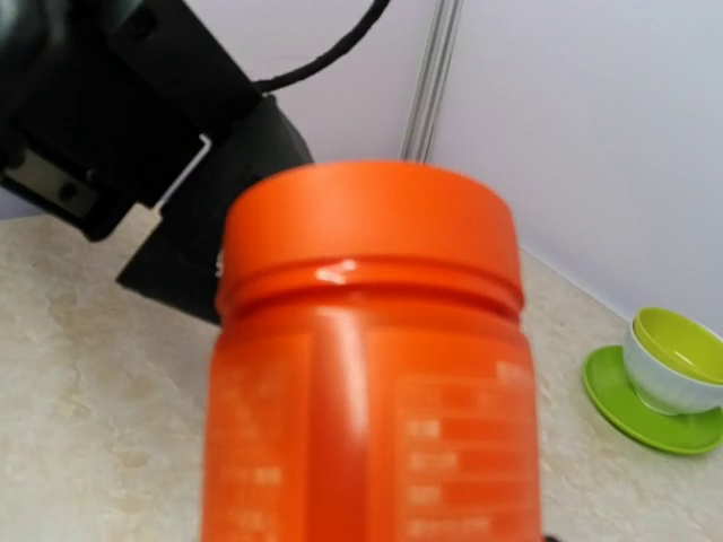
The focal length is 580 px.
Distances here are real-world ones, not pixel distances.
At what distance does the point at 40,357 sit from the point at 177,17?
390mm

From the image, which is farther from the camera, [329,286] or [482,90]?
[482,90]

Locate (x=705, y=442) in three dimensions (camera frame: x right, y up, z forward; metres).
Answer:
(0.318, -0.155, 0.464)

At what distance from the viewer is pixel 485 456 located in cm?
6.6

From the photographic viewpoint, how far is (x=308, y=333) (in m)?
0.070

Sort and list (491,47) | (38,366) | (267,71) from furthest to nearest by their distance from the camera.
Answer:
1. (491,47)
2. (267,71)
3. (38,366)

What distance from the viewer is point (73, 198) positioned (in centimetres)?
15.1

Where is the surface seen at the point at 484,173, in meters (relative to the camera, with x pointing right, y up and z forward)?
(0.197, 0.150, 0.866)

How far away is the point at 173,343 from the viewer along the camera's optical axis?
47.6 cm

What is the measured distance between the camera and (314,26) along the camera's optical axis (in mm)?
755

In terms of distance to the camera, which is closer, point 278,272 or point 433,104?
point 278,272

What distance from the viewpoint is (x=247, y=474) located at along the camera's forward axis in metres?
0.068

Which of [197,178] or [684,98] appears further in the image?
[684,98]

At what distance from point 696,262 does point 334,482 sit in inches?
26.51

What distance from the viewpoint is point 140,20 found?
11.9cm

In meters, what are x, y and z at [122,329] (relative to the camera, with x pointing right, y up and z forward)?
(-0.202, -0.050, 0.479)

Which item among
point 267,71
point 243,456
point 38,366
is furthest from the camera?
point 267,71

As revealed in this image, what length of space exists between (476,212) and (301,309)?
0.028m

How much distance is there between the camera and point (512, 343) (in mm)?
75

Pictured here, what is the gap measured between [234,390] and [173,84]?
0.091 meters

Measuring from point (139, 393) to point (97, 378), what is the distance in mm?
37

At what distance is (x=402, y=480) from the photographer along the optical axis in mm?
63

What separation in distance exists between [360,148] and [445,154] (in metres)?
0.140
